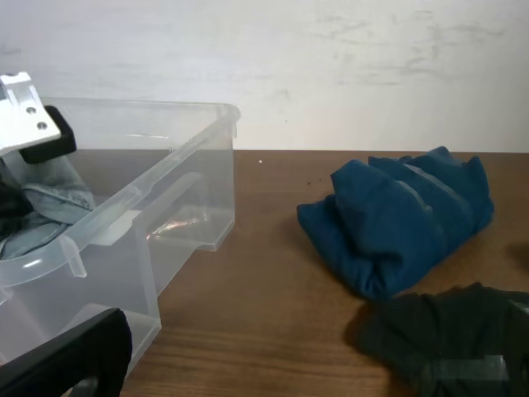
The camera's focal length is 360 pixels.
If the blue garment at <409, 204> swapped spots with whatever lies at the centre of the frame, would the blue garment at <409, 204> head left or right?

Left

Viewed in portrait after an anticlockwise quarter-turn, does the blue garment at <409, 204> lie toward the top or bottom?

Top

